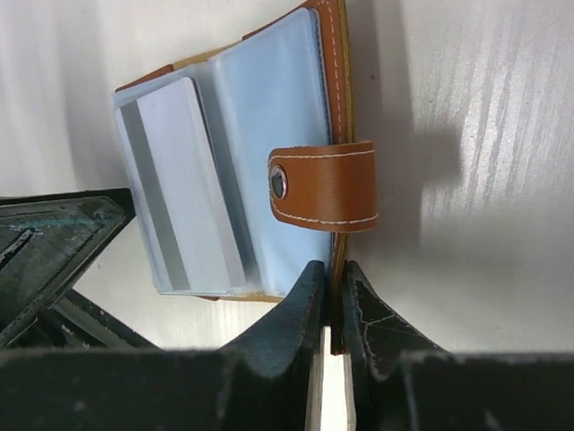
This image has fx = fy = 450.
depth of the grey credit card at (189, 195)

About 19.2 centimeters.

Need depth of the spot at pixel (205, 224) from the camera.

18.8 centimeters or so.

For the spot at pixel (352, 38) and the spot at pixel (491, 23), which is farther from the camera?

The spot at pixel (352, 38) is farther.

